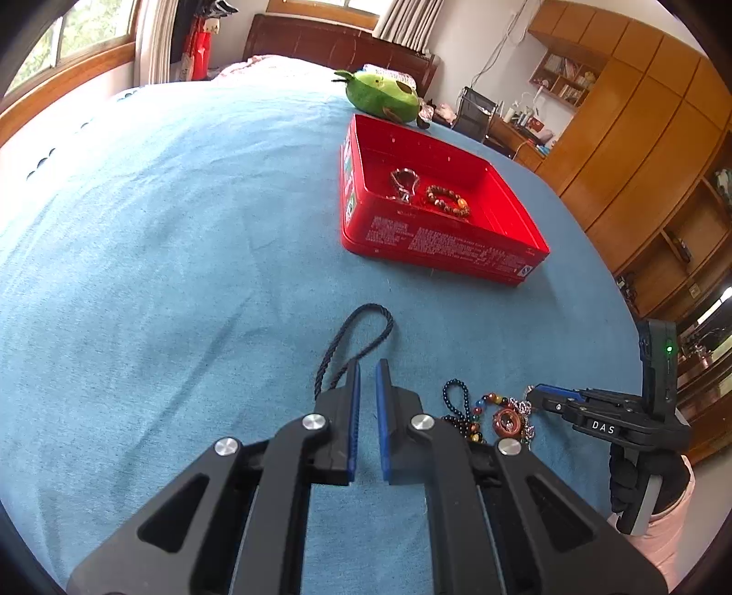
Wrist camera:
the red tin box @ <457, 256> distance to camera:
11.3 in
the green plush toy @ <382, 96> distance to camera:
19.6 in
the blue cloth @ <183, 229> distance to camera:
8.6 in
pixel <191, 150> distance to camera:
11.3 in
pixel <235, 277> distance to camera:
8.3 in
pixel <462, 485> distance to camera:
2.2 in
